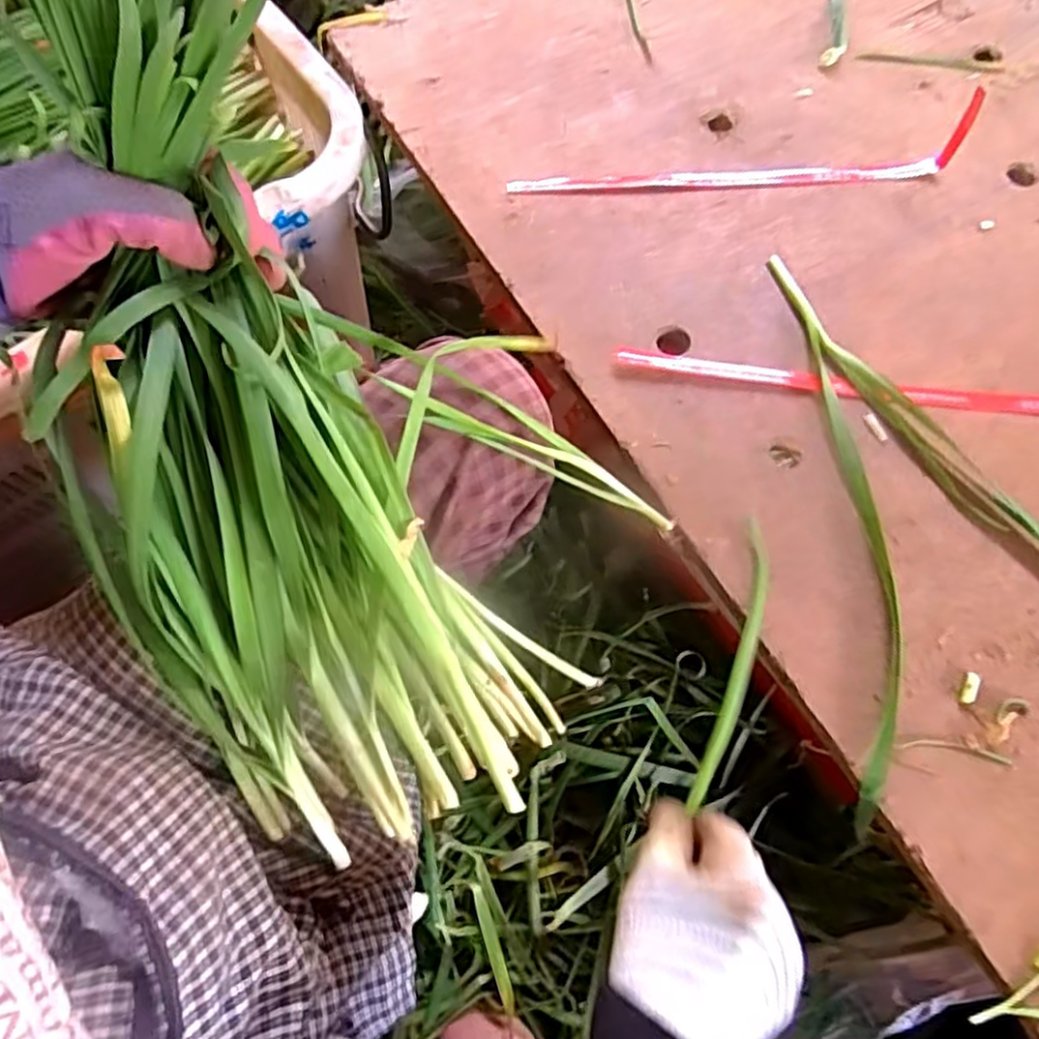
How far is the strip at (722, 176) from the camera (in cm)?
46.8
